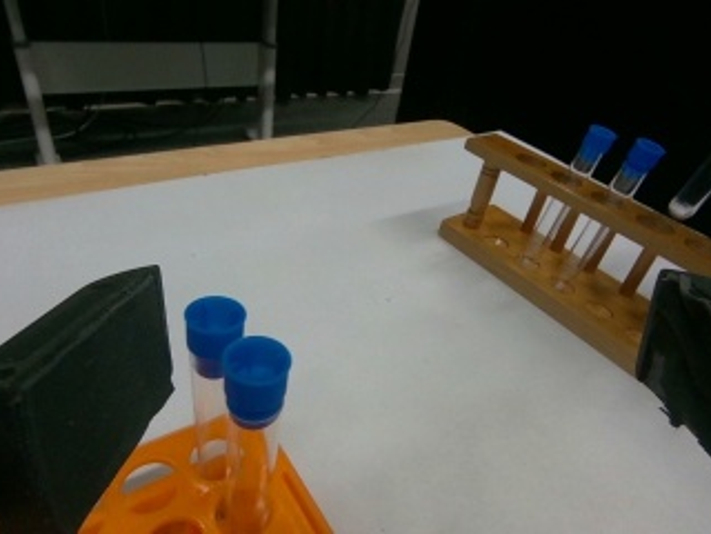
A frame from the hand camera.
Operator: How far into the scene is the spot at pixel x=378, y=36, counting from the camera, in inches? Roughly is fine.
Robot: Looks like 97 inches.
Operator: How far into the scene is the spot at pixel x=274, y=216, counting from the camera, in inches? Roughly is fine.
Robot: Looks like 15 inches.
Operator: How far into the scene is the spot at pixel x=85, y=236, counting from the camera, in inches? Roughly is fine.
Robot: Looks like 13 inches.
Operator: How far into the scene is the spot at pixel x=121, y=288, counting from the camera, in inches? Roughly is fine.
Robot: Looks like 3 inches.
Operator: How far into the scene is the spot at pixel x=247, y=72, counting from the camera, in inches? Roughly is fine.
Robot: Looks like 70 inches.
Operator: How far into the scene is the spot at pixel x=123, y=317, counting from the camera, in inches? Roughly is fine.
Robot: Looks like 3 inches.
